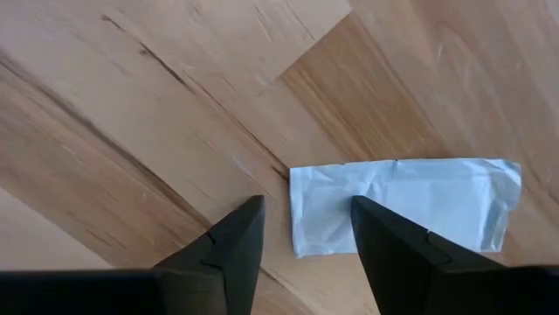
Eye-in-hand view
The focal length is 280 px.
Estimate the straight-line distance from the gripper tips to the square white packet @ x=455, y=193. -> ~6 centimetres
